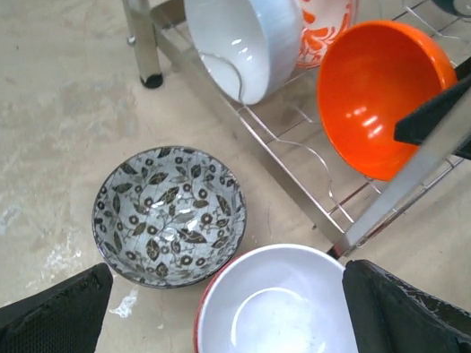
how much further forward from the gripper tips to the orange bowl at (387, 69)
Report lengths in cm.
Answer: ~17.9 centimetres.
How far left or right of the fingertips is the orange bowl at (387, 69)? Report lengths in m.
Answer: 0.105 metres to the right.
